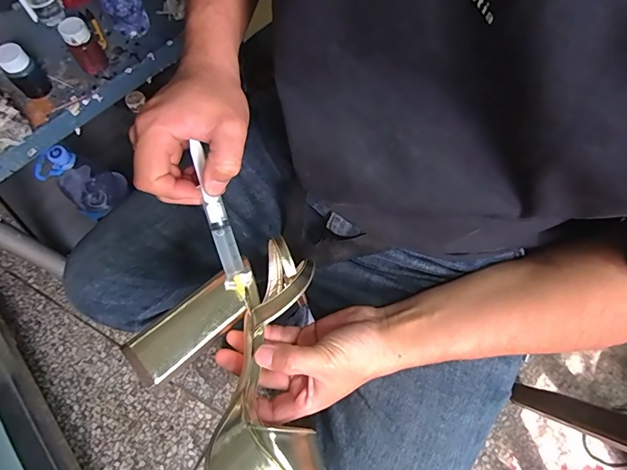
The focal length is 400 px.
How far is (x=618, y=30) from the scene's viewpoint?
17.4 centimetres

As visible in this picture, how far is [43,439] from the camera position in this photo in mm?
753

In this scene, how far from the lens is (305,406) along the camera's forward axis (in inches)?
14.18

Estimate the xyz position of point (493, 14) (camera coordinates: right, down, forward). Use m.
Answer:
(0.092, -0.112, 0.202)

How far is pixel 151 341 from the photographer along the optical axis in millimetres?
342

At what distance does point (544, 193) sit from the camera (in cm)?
25.7

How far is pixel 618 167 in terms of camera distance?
21.1 cm

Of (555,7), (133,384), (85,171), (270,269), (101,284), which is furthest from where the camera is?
(133,384)

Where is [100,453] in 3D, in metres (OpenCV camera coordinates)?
(-0.458, 0.471, 0.857)

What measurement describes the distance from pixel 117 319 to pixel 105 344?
1.582 ft

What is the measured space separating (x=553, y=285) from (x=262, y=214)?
29.3 centimetres

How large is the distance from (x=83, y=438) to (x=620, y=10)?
1.09m

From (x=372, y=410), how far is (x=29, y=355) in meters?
0.91

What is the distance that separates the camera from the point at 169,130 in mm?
322

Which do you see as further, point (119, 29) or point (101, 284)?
point (119, 29)

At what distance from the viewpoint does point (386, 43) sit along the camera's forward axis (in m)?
0.26

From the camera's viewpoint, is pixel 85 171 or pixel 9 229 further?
pixel 85 171

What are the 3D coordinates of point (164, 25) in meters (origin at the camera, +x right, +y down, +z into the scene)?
(-0.244, -0.343, 0.652)

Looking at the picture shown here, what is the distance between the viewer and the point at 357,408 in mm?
383

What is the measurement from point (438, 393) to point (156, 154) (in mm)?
323

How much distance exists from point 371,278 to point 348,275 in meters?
0.03

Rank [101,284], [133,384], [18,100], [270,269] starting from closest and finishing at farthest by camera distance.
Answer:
[270,269] → [101,284] → [18,100] → [133,384]

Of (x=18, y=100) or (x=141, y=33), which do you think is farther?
(x=141, y=33)
